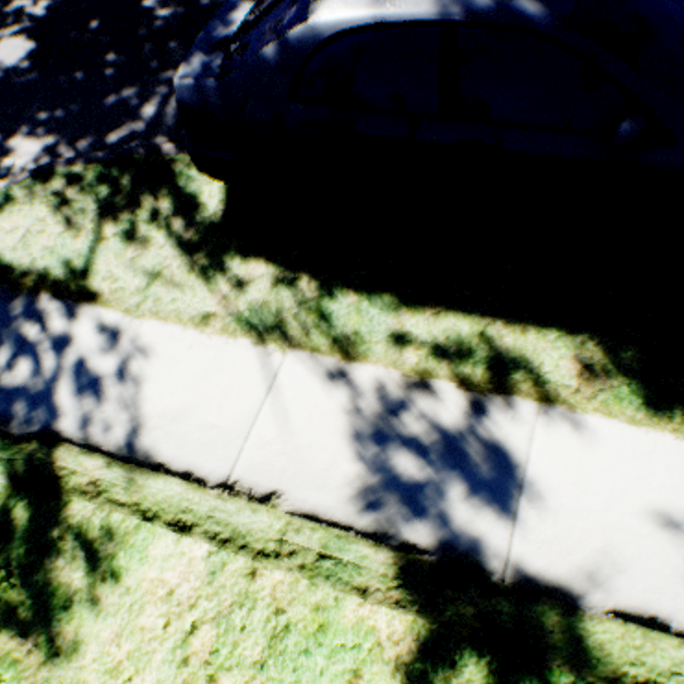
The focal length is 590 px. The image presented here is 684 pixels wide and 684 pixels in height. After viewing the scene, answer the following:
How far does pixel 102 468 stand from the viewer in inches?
155

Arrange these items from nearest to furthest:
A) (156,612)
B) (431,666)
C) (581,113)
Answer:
(431,666) < (156,612) < (581,113)

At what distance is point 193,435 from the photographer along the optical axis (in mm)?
4038

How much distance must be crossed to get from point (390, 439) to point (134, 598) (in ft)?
6.36

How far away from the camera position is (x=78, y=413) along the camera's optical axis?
4.26 metres

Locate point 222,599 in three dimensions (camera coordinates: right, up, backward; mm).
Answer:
(-741, -1604, -3444)

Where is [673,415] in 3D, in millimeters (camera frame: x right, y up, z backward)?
(1990, -473, -3750)

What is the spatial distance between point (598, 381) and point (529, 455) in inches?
27.2

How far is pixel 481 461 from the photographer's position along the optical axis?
12.2ft

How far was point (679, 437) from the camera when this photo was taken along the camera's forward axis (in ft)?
12.0

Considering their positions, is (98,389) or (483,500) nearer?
(483,500)

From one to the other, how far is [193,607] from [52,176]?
4.61 meters

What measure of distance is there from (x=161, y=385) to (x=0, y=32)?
6.66 meters

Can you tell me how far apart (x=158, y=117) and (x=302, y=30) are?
2912 millimetres

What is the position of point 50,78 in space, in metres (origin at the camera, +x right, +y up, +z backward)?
(-3.52, 3.11, -7.20)

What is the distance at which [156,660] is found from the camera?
129 inches

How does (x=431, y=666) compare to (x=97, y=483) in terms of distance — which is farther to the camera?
(x=97, y=483)

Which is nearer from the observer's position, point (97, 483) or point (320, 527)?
point (320, 527)

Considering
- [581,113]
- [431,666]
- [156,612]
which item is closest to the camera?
[431,666]

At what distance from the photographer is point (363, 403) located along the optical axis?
404 cm

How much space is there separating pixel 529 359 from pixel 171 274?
291 cm

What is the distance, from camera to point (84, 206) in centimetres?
563

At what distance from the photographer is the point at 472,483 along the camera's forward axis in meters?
3.63
